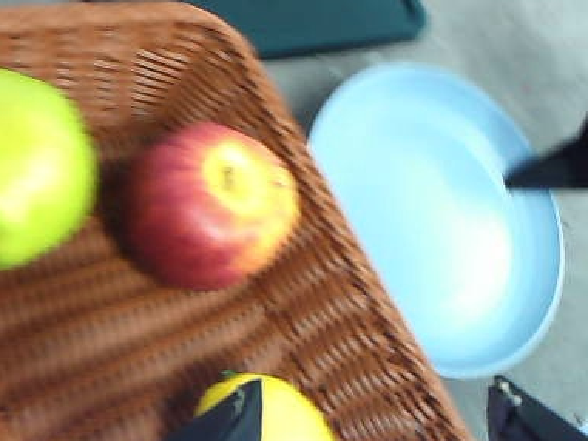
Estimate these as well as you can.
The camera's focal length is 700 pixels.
How far into the scene is the surface at (219, 80), counting from the camera? Reply in plain English.
37.6 cm from the camera.

The surface at (54, 306) — depth? Reply in plain English.
It's 31.9 cm away.

Report the depth value at the surface at (324, 187). Reply in plain English.
Roughly 35.5 cm from the viewpoint.

Out of the surface at (273, 265) and the surface at (553, 6), which is closer in? Reply in plain English.
The surface at (273, 265) is nearer the lens.

Depth-wise, which is further back, the surface at (446, 245) or the surface at (142, 340)? Reply in plain English.
The surface at (446, 245), I'd say.

